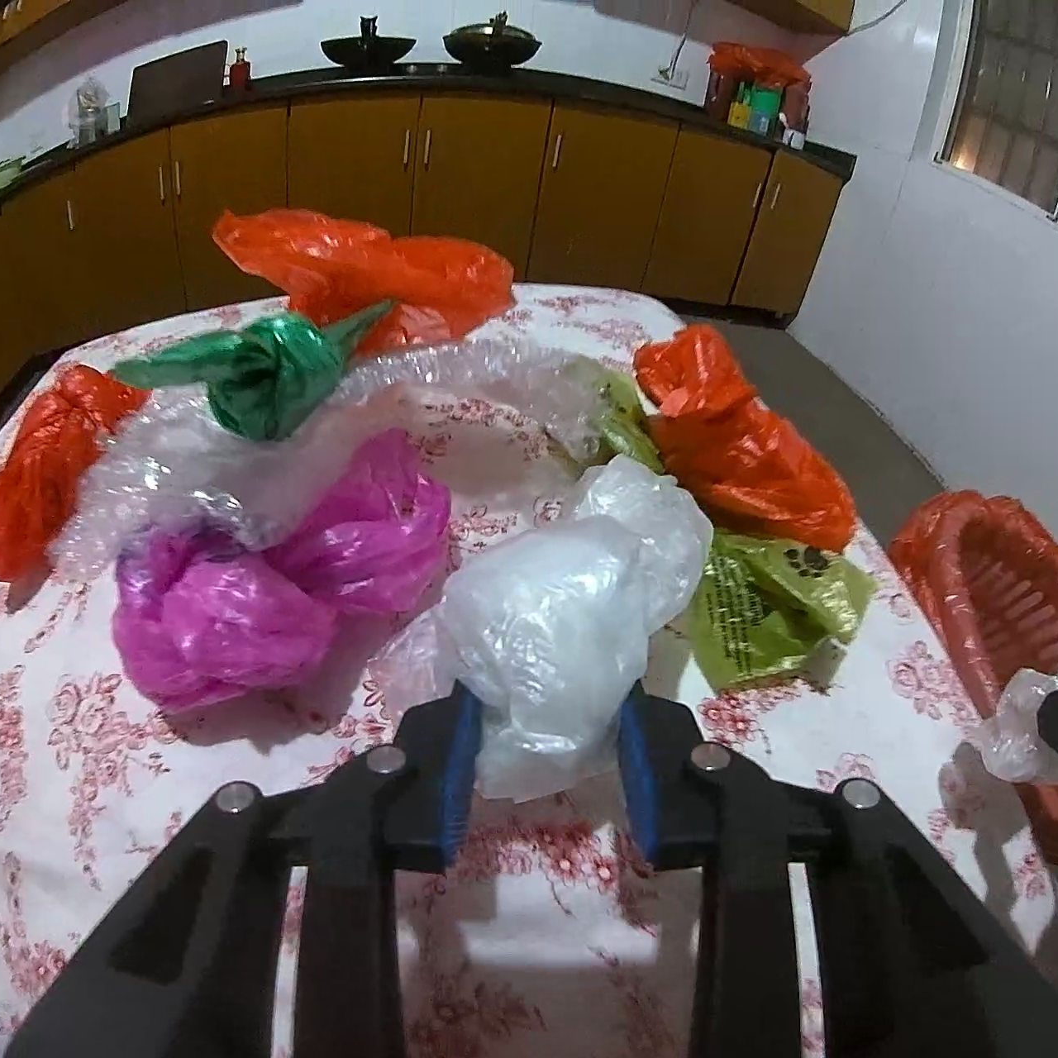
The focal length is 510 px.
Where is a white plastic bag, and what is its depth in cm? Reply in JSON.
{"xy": [544, 625], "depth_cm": 9.8}
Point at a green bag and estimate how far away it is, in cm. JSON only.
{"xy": [769, 602], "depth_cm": 16.2}
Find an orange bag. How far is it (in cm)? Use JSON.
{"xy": [760, 479], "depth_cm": 17.4}
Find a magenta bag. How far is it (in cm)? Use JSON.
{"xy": [213, 621], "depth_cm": 10.4}
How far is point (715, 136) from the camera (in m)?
1.195
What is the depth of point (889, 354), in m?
1.410
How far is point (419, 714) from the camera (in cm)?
9.0
